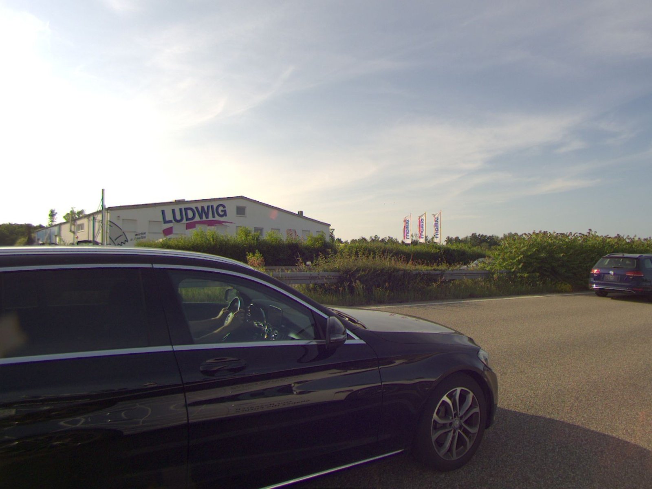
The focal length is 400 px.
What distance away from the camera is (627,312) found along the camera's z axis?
9.47 meters

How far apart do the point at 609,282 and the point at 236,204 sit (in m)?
48.3

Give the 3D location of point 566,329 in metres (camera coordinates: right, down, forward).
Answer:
(4.42, 1.51, 7.28)

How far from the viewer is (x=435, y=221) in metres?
51.5

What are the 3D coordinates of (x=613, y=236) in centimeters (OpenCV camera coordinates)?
(1336, -34, 1833)

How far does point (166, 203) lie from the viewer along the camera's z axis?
45.5 metres

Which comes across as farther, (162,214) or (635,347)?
(162,214)

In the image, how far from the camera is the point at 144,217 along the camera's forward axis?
43.9 m

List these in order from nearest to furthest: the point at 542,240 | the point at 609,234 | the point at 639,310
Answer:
the point at 639,310, the point at 542,240, the point at 609,234

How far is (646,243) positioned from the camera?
792 inches

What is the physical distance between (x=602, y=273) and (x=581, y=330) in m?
5.33

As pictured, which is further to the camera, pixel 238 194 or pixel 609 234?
pixel 238 194

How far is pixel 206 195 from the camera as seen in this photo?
4846cm

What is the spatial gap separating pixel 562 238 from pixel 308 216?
146 feet

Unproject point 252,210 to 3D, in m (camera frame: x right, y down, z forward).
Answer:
(-9.66, -4.30, 52.67)

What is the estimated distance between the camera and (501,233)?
1612 cm

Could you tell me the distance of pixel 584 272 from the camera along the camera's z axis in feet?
39.5

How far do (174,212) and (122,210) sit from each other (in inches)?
211

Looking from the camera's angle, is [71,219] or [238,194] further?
[71,219]

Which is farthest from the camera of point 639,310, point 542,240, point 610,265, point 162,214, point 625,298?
point 162,214

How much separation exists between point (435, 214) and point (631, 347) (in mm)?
46698

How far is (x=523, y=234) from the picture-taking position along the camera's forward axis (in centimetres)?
1552

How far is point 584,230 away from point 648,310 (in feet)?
28.5
